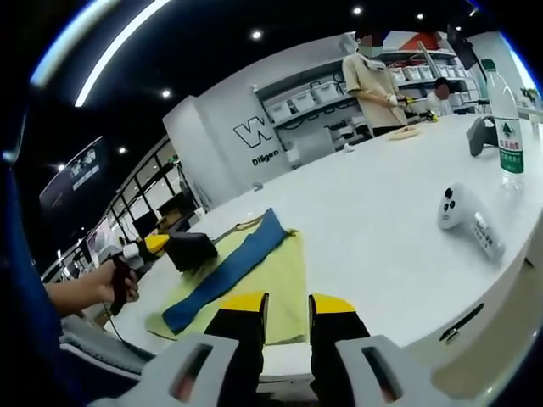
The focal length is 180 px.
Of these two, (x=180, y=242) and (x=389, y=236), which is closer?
(x=389, y=236)

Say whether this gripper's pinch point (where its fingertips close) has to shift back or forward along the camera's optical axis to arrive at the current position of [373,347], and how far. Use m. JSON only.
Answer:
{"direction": "back", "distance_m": 0.079}

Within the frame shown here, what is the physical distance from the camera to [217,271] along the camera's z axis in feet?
1.219

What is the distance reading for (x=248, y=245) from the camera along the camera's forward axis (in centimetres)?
42.1

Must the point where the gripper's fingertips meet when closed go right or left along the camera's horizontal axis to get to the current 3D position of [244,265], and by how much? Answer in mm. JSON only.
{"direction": "left", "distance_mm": 85}

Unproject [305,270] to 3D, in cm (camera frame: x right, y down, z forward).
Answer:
(3.6, 8.8, 25.8)

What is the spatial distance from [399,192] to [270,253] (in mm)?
297

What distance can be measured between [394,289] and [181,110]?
11.030ft

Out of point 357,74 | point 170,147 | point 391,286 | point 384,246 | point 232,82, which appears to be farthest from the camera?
point 170,147

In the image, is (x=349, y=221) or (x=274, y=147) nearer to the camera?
(x=349, y=221)

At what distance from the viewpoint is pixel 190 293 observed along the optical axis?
1.084 feet

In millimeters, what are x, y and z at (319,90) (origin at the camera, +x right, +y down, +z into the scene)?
(481, -1558, 1859)

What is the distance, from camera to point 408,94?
6.830 feet

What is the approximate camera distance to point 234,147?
2.787 meters

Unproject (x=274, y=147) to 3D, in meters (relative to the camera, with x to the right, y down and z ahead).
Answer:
(-0.115, -1.059, 2.761)

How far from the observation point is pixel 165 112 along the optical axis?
2.422 m

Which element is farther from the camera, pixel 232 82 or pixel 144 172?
pixel 144 172

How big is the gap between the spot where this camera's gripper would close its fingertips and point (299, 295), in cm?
10.2

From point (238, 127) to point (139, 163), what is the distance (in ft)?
9.445

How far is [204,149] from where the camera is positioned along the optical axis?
2.572 m

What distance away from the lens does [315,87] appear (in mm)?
1852

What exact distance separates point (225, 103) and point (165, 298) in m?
3.054

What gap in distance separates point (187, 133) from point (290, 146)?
1.725 m

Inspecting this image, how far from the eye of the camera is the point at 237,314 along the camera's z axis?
0.076 metres

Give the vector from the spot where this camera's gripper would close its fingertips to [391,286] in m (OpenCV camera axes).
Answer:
(0.109, 0.025, 0.030)

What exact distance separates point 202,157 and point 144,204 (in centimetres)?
265.8

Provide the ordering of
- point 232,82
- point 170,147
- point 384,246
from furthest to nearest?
point 170,147 → point 232,82 → point 384,246
